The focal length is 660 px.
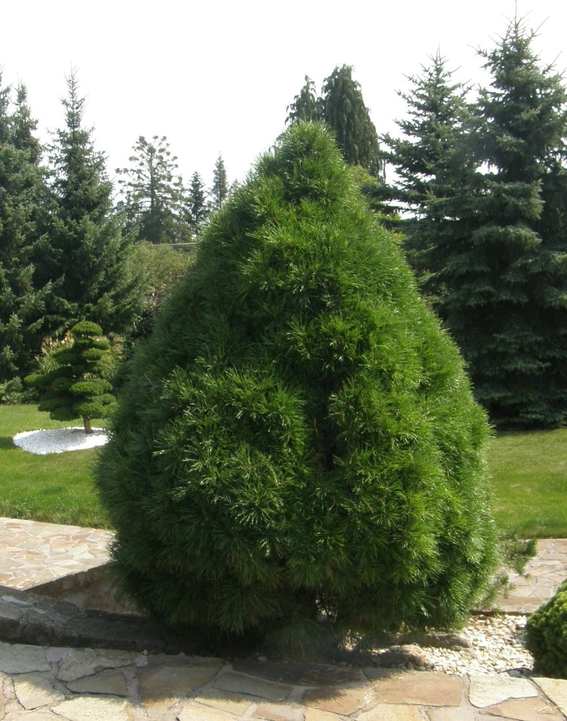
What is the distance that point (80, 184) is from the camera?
818 inches

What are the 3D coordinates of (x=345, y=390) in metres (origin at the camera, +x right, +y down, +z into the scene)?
(0.26, 0.12, 2.73)

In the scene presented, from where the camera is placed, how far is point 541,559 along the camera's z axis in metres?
5.16

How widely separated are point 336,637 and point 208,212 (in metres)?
2.10

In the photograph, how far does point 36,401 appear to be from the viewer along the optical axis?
19391 millimetres

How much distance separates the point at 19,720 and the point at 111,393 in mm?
10669

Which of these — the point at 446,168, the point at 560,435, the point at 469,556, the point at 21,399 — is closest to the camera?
the point at 469,556

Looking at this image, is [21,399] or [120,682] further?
[21,399]

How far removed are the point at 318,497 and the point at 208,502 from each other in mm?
431

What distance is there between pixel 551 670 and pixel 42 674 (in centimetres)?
220

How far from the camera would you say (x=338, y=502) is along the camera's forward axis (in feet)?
8.46

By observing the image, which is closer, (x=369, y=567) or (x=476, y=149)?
(x=369, y=567)

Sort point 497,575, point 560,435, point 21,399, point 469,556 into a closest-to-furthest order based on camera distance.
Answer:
point 469,556 → point 497,575 → point 560,435 → point 21,399

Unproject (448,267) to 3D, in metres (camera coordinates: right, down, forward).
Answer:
(2.88, -1.63, 11.64)

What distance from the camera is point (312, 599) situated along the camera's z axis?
2838 mm

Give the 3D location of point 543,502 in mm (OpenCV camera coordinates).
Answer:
(2666, 1457, 6805)

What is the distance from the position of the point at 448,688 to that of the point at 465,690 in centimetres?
7

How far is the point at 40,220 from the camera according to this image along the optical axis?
21.0 m

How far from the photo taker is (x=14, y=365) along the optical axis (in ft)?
65.2

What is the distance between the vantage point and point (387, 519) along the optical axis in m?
2.55

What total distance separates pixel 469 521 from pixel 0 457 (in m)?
8.95

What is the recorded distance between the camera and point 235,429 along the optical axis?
2.65 m

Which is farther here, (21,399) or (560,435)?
(21,399)
